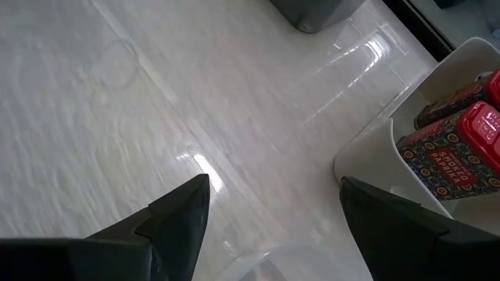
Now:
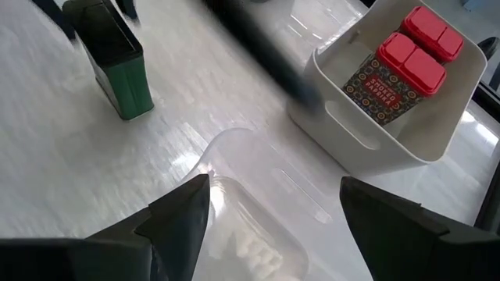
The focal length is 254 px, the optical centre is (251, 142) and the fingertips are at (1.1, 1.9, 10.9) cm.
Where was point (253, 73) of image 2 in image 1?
[297, 122]
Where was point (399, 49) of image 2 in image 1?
[488, 127]
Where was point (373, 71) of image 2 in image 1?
[446, 144]
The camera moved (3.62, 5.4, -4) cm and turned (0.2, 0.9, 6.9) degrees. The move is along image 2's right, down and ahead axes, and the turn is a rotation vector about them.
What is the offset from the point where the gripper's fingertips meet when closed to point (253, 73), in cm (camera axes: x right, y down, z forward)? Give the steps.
Same point in image 1: (297, 122)
Lens distortion: small
Corrected for the turn = (297, 122) rotated by (-0.2, -0.9, -6.9) degrees = (290, 118)
Parallax in y = 118 - 73 = 45 px
Pixels from centre = 118 - 142 = -24 px
Depth = (focal length × move down - pixels from centre × move ahead) / parallax = (254 × 5.4 - (-24) × (-4)) / 45 = (1371.6 - 96) / 45 = 1275.6 / 45 = 28.3 cm
Right of the camera = (x - centre x) × depth / focal length = (253 - 251) × 28.3 / 254 = 0.2 cm
Down from the camera = (y - centre y) × depth / focal length = (73 - 142) × 28.3 / 254 = -7.7 cm
Offset = (right, down, depth) - fingertips = (0.2, -7.7, 28.3) - (1.1, 1.9, 10.9) = (-0.9, -9.6, 17.4) cm
Between the fingers? no
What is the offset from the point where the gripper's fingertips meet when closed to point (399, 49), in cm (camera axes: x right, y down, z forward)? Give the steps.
Same point in image 1: (488, 127)
Lens distortion: small
Corrected for the turn = (488, 127) rotated by (-0.2, -0.9, -6.9) degrees = (477, 100)
Parallax in x = 477 - 399 = 78 px
Pixels from centre = 477 - 251 = 226 px
Depth = (focal length × move right - pixels from centre × move ahead) / parallax = (254 × 3.62 - 226 × (-4)) / 78 = (919.48 - (-904)) / 78 = 1823.48 / 78 = 23.4 cm
Right of the camera ≈ 13.9 cm
Down from the camera ≈ -8.6 cm
Offset = (right, down, depth) - fingertips = (13.9, -8.6, 23.4) - (1.1, 1.9, 10.9) = (12.8, -10.5, 12.5) cm
Between the fingers? no
